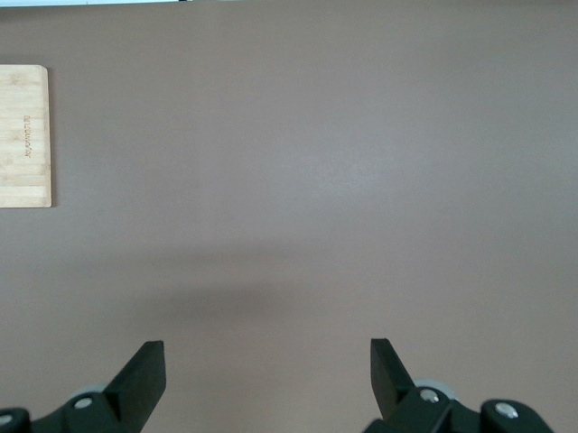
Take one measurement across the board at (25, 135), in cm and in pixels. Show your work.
Physical span ≈ 23.7 cm
Edges: (25, 65), (25, 207)
Apparent span = 207 − 65 = 142 px
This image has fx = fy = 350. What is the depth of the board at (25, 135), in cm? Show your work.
Distance from the camera = focal length × physical span ÷ apparent span = 350 × 23.7 ÷ 142 = 58.4 cm
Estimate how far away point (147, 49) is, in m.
0.595
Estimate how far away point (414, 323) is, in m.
0.615
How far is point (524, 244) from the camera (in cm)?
60.9
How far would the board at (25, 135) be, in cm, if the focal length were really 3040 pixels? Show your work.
Distance from the camera = focal length × physical span ÷ apparent span = 3040 × 23.7 ÷ 142 = 507.4 cm
